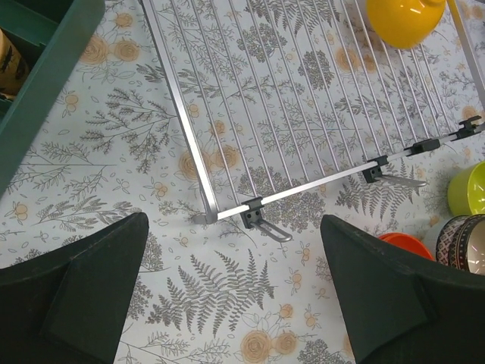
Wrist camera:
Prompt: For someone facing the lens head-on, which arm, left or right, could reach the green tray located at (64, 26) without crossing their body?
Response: right

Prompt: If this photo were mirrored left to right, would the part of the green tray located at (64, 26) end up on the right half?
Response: yes

